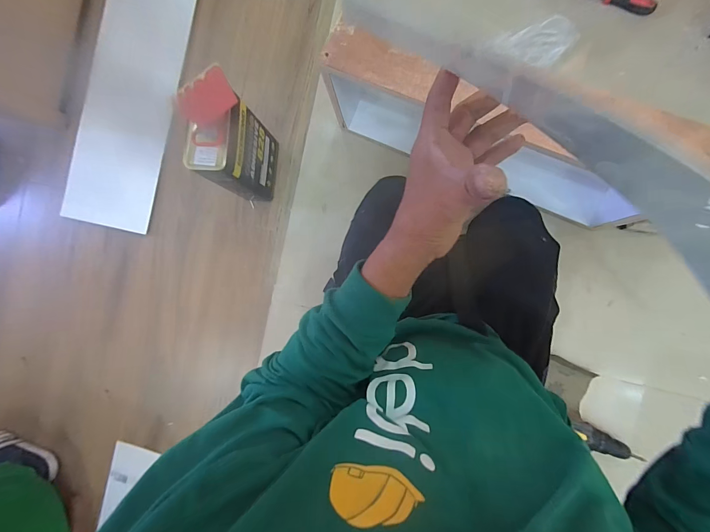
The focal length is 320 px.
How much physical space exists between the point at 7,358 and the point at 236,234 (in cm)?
73.9

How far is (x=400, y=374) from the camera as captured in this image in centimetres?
33.6

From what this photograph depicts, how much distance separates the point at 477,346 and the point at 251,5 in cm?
100.8

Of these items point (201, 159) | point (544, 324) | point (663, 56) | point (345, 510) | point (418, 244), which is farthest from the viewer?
point (663, 56)

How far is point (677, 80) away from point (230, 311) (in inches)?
48.22

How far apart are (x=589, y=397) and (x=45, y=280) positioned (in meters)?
1.48

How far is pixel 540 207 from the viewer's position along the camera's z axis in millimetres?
765

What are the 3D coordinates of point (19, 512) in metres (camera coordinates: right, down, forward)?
(-0.757, 0.556, 0.719)

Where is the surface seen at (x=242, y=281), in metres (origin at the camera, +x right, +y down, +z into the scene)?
(-0.295, 0.042, 0.838)

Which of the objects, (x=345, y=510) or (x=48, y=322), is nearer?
(x=345, y=510)

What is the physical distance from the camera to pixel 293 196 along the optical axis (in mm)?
833

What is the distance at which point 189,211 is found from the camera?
0.87 m

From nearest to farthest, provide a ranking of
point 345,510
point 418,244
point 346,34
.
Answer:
1. point 345,510
2. point 418,244
3. point 346,34

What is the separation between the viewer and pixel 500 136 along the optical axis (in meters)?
0.27

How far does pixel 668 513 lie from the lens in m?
0.30

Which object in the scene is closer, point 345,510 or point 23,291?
point 345,510

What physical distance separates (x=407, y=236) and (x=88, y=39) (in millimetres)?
1138

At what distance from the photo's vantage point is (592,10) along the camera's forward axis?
0.73 m

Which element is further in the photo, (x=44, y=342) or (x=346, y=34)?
(x=44, y=342)

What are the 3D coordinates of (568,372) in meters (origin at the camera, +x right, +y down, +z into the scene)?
(0.493, 0.246, 0.735)

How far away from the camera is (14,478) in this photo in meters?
0.71

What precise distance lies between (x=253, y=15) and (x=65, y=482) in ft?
4.45

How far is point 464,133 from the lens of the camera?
0.26m
